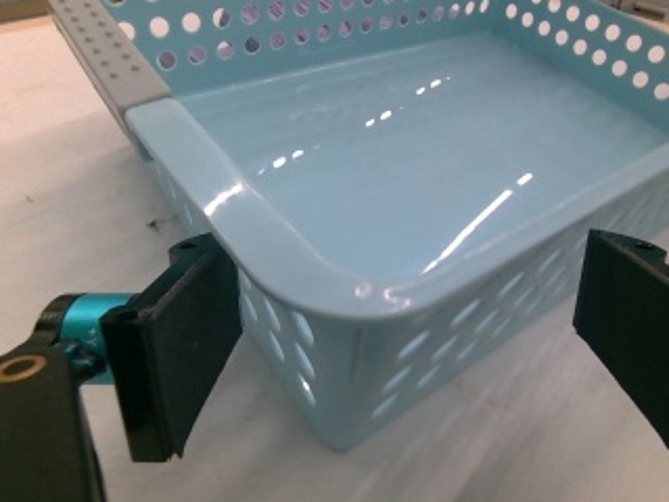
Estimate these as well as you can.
What's the camera's distance to point 107,160 in cm?
22.7 cm.
Is the gap between the camera and point 208,24 smaller than 10 cm? Reply YES or NO.
NO.
Is the distance from the camera to point 308,477 smaller than the distance from the camera to point 348,63? Reply YES or NO.
YES.
How much distance separates the camera from point 302,406 in cm?
13.2 cm.
